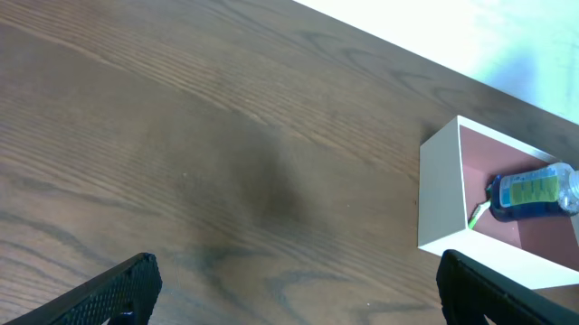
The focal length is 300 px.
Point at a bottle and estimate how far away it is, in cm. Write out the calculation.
Position in the image: (537, 193)
Endpoints: (532, 171), (536, 217)
Apparent size = √((536 - 532)² + (217 - 171)²) = 46 px
Real size ≈ 6.9 cm
Depth = focal length · real size / apparent size = 300 · 6.9 / 46 = 45.0 cm
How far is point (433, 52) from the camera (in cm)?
63.6
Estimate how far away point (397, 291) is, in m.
0.379
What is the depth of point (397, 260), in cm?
40.0
